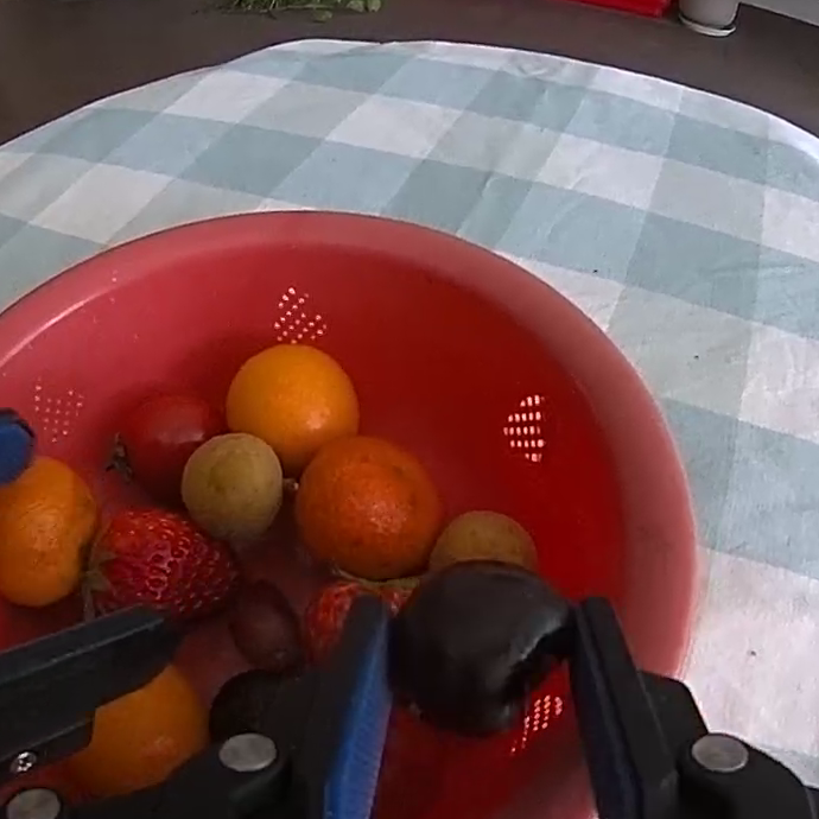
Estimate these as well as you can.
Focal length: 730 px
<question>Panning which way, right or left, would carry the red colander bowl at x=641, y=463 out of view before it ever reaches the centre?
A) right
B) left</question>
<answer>B</answer>
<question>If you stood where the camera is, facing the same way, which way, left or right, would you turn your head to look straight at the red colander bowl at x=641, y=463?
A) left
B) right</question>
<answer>B</answer>
